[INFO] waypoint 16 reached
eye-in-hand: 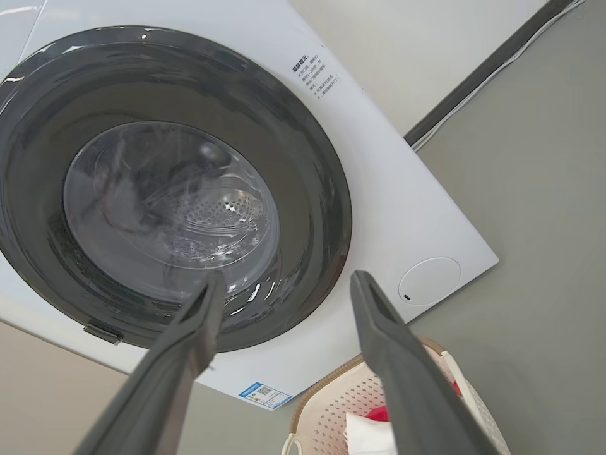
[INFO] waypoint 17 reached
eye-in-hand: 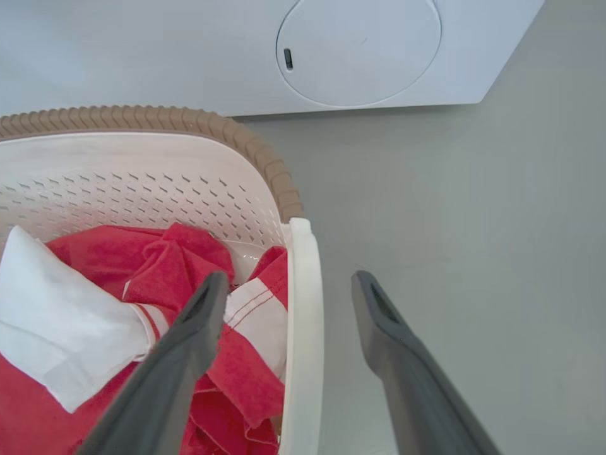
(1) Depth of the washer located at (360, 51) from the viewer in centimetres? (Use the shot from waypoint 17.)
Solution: ~19.3 cm
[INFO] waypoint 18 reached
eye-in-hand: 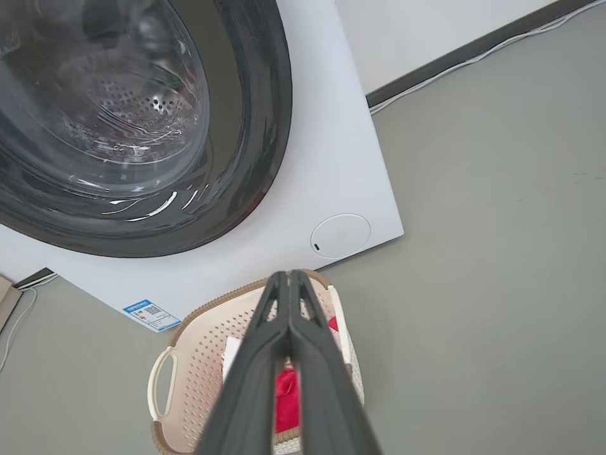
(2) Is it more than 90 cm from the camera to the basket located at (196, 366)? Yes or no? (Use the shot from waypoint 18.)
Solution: no
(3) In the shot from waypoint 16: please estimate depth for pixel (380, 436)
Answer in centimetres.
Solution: ~43.4 cm
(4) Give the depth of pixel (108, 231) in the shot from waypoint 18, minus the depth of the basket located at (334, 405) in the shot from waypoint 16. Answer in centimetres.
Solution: -7.0 cm
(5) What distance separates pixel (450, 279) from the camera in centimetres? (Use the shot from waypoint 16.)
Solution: ~52.9 cm
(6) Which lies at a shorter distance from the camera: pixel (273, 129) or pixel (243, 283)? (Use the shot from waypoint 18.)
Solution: pixel (273, 129)
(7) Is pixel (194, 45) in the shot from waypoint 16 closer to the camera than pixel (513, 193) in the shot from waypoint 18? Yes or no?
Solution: yes
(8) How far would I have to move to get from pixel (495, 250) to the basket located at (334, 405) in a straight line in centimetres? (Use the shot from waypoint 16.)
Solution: ~39.3 cm
